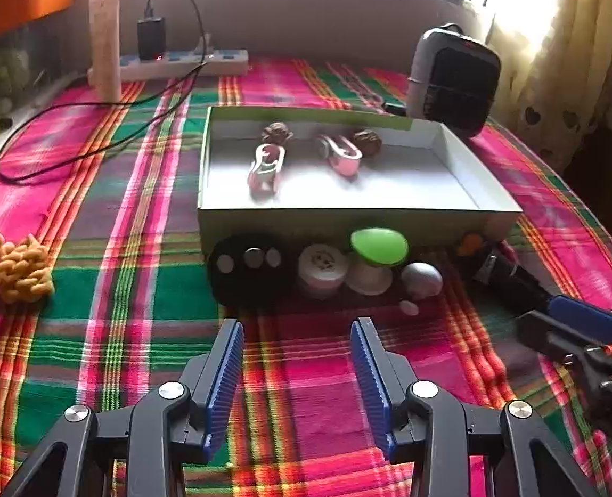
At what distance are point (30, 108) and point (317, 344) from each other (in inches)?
20.28

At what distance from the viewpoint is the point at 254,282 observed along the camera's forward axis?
0.558ft

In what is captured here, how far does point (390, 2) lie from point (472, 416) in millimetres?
733

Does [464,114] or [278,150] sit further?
[464,114]

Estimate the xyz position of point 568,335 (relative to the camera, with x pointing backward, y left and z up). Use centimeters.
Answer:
(-11.7, -12.6, -4.2)

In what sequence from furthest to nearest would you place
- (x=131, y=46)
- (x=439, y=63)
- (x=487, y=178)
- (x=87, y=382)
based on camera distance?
(x=131, y=46), (x=439, y=63), (x=487, y=178), (x=87, y=382)

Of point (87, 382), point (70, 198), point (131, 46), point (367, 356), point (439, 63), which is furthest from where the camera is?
point (131, 46)

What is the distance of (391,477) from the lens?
0.12 meters

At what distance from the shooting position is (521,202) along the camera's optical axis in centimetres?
30.4

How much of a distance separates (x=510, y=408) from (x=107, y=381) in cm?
16.4

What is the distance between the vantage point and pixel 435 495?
0.04m

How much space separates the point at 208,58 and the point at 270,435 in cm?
47.6

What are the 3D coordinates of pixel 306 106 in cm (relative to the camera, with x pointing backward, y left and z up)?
(-36.8, -0.1, 17.0)

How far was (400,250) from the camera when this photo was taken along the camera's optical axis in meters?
0.18

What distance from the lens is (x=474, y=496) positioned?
11.1 cm

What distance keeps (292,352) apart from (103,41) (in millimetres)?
388

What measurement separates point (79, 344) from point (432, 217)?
0.730 ft

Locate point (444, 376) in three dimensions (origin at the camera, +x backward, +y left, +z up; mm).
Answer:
(-158, -76, -70)

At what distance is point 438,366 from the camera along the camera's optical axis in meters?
0.16

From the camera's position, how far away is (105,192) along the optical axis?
0.22m

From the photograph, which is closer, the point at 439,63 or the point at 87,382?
the point at 87,382

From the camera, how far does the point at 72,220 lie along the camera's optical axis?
0.636ft

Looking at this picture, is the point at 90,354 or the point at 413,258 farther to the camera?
the point at 413,258
